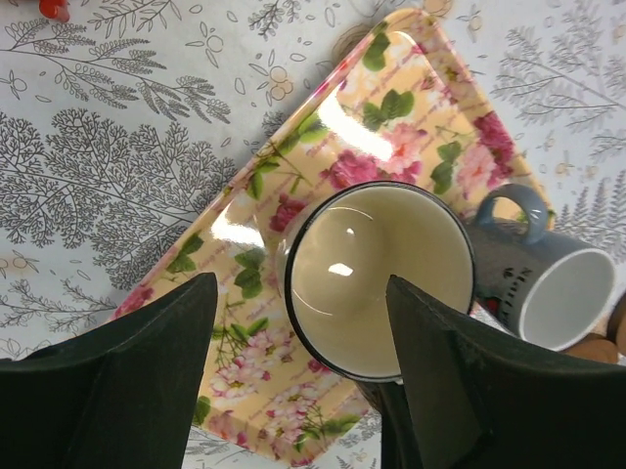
the grey-white cup @ (544, 282)_width: 58 mm
nearest to cam (the grey-white cup @ (544, 282)|the floral tray @ (401, 112)): the grey-white cup
